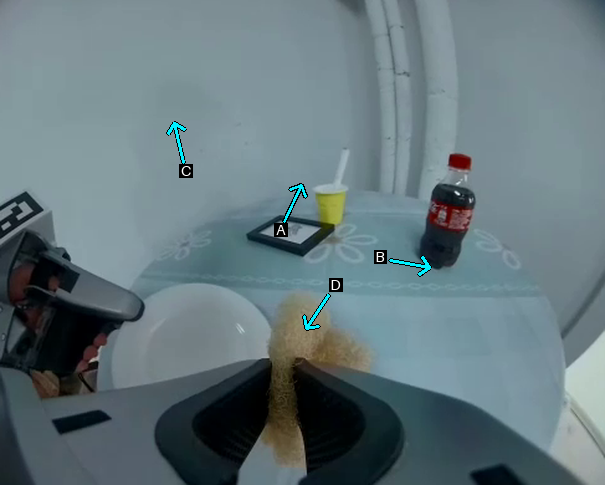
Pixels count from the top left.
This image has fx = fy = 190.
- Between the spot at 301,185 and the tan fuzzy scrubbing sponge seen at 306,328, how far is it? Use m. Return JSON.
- {"estimate_m": 0.796}
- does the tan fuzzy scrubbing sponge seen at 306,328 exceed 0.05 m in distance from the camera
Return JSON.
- {"estimate": true}
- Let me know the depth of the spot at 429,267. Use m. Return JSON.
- {"estimate_m": 0.262}
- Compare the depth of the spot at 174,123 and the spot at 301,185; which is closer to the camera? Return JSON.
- {"estimate": "spot at 174,123"}
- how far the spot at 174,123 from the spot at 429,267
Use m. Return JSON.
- {"estimate_m": 0.832}
